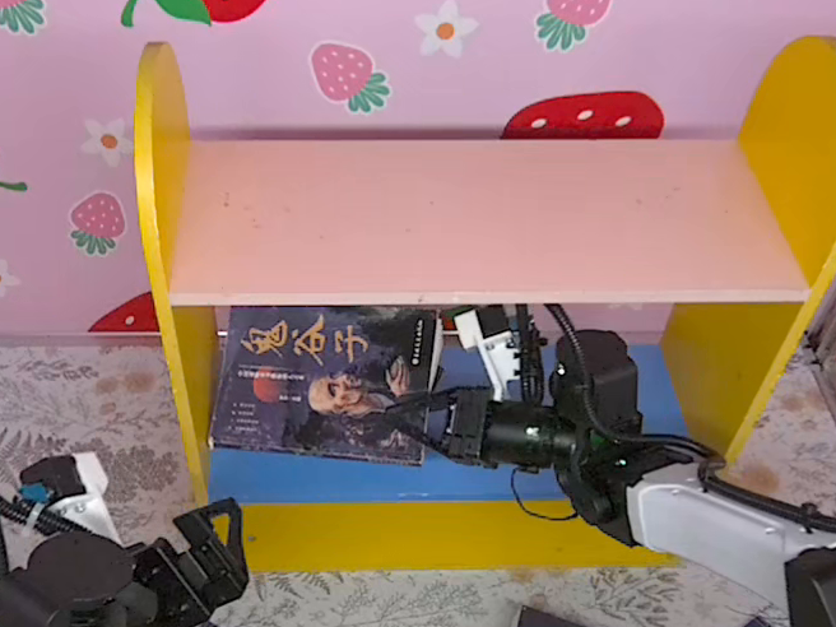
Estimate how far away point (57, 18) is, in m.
0.947
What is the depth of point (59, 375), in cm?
120.8
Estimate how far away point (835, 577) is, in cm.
52.7
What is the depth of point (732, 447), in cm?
85.5
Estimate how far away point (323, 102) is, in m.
1.025
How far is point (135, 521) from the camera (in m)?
1.060
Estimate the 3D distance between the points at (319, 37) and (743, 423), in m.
0.576
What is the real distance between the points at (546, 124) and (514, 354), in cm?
34.3
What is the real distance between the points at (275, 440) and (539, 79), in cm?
49.1
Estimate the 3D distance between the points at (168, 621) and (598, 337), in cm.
41.3
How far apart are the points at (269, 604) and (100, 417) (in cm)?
34.7
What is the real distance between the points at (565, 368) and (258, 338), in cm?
31.3
